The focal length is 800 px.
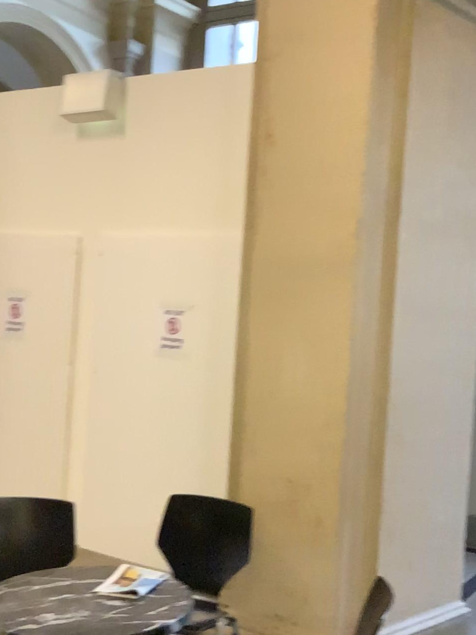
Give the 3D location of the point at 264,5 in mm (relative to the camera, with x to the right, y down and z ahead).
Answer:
(124, -1431, 3735)

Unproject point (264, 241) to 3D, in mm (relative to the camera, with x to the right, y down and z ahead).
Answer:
(118, -334, 3566)

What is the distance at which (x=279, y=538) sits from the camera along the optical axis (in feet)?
11.4

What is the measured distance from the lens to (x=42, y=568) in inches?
125

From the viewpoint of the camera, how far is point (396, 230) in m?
3.42

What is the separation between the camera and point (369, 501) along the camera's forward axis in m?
3.44

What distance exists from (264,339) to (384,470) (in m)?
0.79

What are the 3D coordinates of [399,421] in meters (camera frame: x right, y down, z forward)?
(0.72, 0.47, 3.53)

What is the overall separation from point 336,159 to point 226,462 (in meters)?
2.03

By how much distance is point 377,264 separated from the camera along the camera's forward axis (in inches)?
132

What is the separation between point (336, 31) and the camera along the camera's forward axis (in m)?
3.40

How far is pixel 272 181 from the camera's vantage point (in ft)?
11.7

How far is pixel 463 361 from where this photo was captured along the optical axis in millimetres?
3715

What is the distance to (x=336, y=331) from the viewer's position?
3.37m
